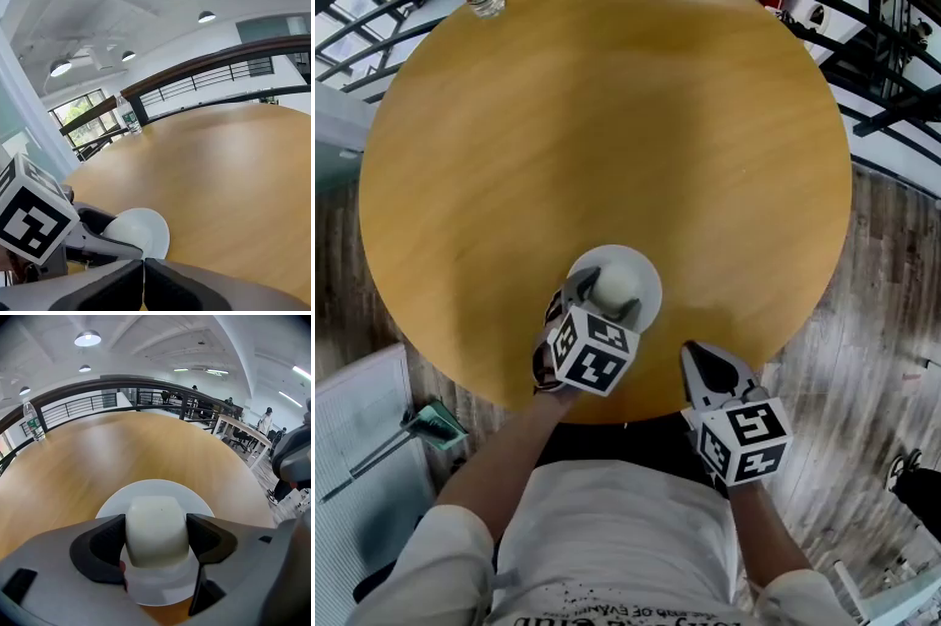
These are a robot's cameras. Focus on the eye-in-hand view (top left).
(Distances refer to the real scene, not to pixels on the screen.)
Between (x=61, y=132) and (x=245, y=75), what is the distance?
5.871 meters

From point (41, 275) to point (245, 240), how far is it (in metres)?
0.244

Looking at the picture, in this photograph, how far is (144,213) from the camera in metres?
0.265

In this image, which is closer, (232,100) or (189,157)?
(189,157)

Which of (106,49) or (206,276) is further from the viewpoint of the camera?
(106,49)

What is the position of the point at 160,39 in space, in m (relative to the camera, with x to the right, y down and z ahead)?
(0.208, -4.282, 5.098)

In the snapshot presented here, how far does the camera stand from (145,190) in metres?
0.338

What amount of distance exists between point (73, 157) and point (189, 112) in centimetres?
101.0

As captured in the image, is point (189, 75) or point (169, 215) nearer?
point (169, 215)

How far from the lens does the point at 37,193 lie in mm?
102

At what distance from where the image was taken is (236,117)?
0.492 m

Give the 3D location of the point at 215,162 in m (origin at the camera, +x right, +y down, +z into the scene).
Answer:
(0.132, 0.012, 0.326)

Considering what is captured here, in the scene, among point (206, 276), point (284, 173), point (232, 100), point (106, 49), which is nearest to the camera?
point (206, 276)

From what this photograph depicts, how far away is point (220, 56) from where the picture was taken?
59.9 centimetres

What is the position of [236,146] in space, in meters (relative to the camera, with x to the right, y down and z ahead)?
(0.191, -0.025, 0.346)

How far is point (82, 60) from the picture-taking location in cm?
350.5

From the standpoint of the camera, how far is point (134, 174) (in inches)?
16.76

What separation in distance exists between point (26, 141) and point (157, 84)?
116.5 centimetres

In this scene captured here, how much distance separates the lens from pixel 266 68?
4440 mm

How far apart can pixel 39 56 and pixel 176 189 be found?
480.4 centimetres

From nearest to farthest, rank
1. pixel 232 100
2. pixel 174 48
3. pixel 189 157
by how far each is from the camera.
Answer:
pixel 189 157 → pixel 232 100 → pixel 174 48

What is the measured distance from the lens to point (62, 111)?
4.320m

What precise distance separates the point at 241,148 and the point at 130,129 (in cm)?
56.8
